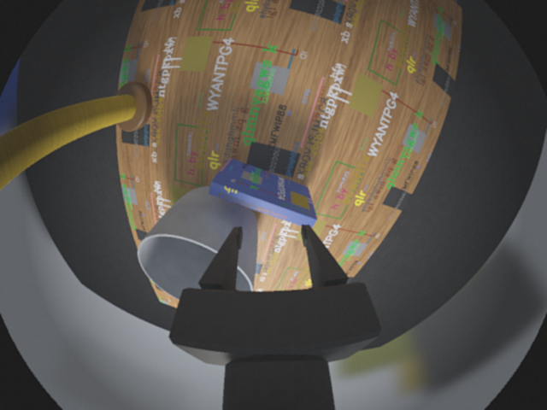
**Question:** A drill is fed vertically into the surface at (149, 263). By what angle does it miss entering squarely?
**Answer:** 90 deg.

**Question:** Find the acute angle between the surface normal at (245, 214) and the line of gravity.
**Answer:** 85 deg.

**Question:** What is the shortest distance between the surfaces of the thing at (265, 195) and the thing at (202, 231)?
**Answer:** 1.4 inches.

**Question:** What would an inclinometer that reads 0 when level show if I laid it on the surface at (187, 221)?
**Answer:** 90 deg.

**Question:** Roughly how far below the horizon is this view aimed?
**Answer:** 58 deg.

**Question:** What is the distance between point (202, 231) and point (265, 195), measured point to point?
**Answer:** 3.5 inches.

